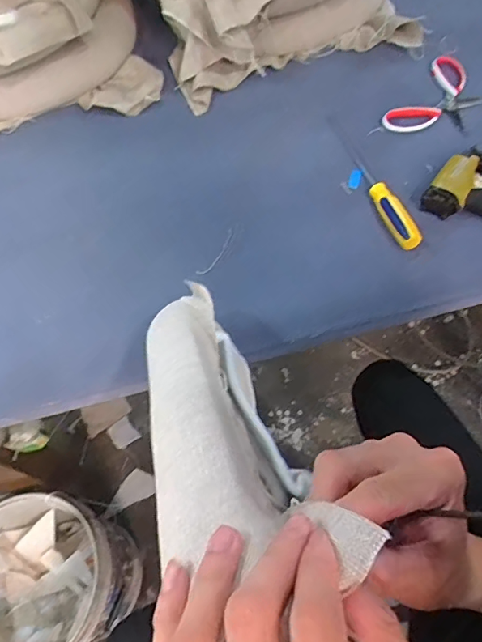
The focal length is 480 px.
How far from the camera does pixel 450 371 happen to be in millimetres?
1292

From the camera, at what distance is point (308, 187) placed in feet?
2.445

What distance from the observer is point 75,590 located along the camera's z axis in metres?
1.069

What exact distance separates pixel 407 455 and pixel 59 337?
0.534 metres

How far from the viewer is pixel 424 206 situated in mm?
664

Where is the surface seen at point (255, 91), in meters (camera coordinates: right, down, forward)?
(0.024, -0.378, 0.783)

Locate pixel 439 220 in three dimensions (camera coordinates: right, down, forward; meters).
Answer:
(0.275, -0.140, 0.658)

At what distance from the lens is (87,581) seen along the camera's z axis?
1.083m

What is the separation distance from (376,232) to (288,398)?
791 mm

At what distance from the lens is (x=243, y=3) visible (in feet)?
2.495

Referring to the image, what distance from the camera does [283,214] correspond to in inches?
29.55

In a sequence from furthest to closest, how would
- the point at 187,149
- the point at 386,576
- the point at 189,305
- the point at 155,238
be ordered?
1. the point at 187,149
2. the point at 155,238
3. the point at 189,305
4. the point at 386,576

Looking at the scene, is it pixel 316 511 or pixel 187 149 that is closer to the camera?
pixel 316 511

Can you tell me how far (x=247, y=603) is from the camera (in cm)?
16.6

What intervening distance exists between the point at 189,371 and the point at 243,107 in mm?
564

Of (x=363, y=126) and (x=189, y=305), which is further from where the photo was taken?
(x=363, y=126)

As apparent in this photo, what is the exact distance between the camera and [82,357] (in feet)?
2.135

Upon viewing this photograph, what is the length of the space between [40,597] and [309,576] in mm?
1079

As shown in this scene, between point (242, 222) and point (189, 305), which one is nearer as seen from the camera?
point (189, 305)

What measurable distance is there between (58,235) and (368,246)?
18.49 inches

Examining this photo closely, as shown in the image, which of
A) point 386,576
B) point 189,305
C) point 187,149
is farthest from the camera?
point 187,149

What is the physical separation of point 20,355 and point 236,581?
55.5 cm

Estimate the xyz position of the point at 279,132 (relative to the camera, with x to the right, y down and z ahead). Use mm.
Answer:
(63, -307, 774)
